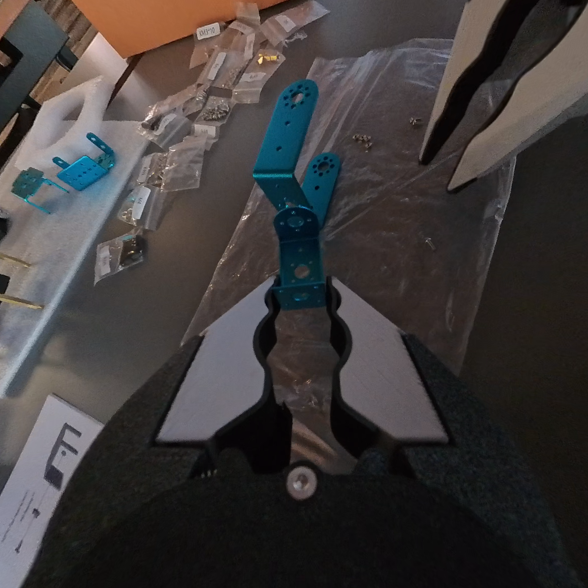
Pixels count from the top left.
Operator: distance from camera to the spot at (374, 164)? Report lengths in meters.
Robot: ~0.195 meters
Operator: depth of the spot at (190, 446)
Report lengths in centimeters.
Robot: ~6.2 centimeters
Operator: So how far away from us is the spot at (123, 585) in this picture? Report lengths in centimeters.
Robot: ~3.9 centimeters
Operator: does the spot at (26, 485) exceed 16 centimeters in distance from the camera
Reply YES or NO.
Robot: YES
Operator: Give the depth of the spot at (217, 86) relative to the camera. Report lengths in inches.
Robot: ~11.8 inches
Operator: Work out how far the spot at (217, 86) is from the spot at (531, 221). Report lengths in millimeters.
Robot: ~314 millimeters
